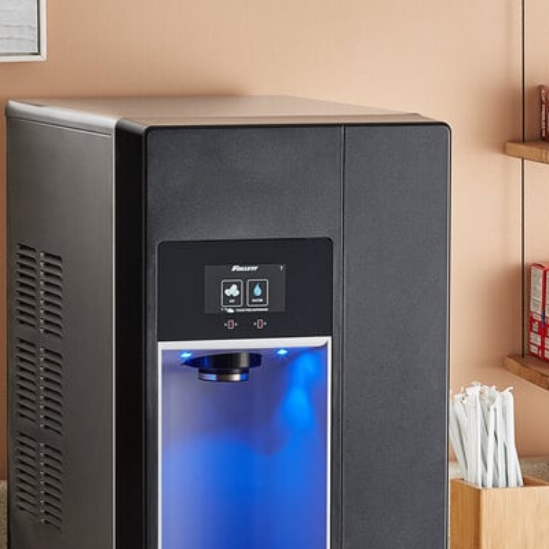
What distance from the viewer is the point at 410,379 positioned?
2978mm

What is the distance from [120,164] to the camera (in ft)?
9.37

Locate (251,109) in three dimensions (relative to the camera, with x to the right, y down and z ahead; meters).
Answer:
(-0.03, -0.19, 3.13)

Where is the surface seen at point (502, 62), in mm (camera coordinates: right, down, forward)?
(309, -287, 3741)

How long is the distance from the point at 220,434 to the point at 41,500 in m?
0.31

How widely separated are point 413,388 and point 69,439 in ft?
1.36

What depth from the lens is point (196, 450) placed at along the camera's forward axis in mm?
3026

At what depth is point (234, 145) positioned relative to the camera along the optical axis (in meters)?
2.83

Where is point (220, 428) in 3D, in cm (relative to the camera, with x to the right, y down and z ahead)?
(-6, 17, 305)

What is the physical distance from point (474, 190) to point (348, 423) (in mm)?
866

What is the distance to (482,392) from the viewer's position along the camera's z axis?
342cm

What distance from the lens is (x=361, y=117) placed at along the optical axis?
116 inches

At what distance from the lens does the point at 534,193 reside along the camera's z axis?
377 cm

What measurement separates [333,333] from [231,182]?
0.68ft

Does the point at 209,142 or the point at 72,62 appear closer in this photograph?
the point at 209,142

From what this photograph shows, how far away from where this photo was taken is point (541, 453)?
3.88 metres

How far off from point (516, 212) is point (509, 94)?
0.53ft

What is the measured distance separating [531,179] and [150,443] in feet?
3.48

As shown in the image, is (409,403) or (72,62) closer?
(409,403)

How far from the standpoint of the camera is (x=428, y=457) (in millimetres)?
3007
